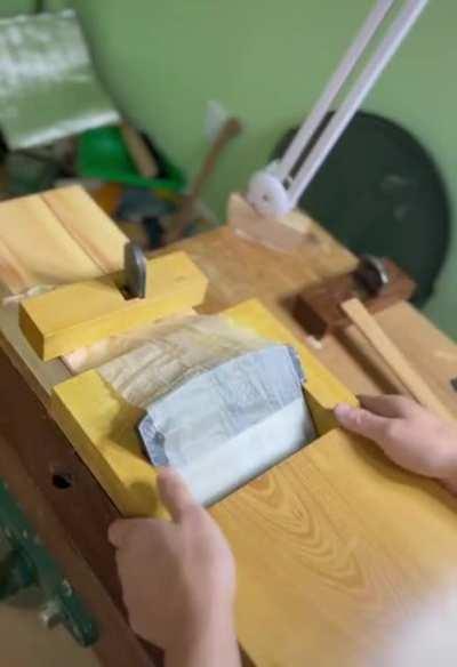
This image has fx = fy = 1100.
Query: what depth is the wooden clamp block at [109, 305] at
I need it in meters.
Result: 1.22
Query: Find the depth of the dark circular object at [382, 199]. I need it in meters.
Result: 1.90
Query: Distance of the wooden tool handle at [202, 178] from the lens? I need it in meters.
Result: 2.28
